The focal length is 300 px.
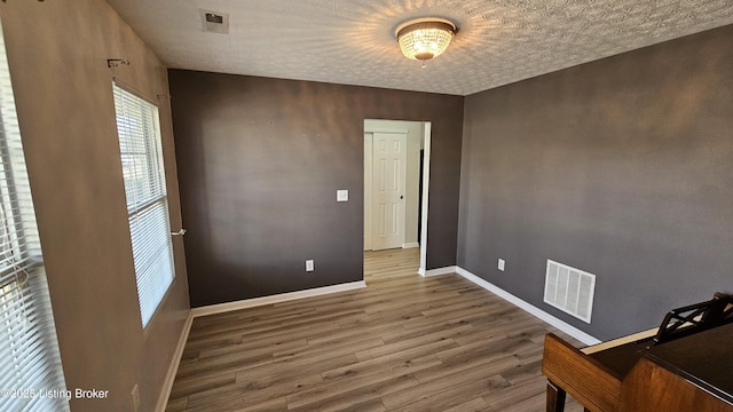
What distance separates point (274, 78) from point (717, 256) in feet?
11.9

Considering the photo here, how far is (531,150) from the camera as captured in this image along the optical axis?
3.01m

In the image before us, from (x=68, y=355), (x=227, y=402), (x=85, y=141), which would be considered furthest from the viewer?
(x=227, y=402)

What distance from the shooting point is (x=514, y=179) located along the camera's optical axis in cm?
323

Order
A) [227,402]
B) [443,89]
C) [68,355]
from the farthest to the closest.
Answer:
[443,89] > [227,402] > [68,355]

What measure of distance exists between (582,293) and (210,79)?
383 cm

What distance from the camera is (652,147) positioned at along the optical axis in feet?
6.95

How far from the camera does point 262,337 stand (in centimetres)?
268

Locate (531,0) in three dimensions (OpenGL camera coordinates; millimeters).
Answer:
(812, 1008, -1484)

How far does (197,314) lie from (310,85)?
2572 millimetres

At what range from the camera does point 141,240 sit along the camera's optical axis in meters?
1.80

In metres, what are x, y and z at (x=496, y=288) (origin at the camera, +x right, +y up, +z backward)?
(1.52, -0.97, -3.54)

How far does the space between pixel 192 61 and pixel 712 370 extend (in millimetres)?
3302

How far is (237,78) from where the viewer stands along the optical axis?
2.87 metres

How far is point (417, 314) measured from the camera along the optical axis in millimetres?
3070

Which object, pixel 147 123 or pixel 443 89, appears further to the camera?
pixel 443 89

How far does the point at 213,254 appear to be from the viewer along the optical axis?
3010mm

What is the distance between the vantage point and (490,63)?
2488 mm

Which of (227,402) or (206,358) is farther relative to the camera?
(206,358)

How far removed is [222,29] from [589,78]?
275 centimetres

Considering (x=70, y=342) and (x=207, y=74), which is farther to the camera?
(x=207, y=74)

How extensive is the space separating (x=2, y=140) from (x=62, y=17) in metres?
0.61

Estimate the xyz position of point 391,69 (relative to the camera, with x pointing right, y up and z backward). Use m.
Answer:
(0.22, 1.20, -2.65)
